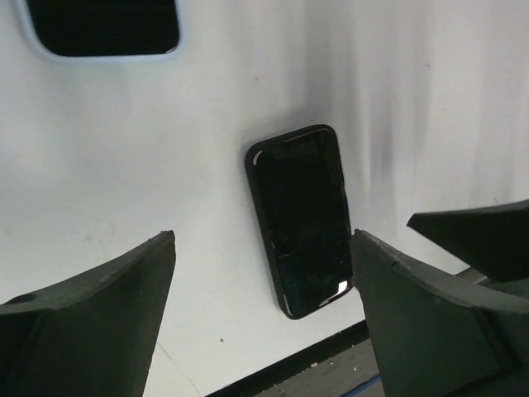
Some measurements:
* **the phone located at <294, 173> sideways distance from gripper:** Right by 22 millimeters
* **the phone located at <294, 173> depth along approach from the fingertips:** 85 millimeters
